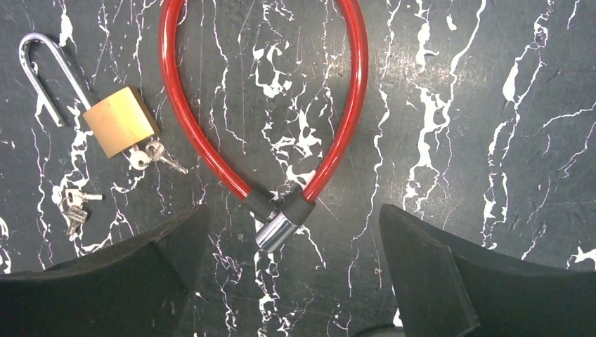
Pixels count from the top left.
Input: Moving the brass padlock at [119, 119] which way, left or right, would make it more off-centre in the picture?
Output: left
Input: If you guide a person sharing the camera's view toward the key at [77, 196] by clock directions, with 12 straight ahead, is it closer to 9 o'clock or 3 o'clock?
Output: 9 o'clock
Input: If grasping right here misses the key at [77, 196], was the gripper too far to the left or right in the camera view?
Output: right
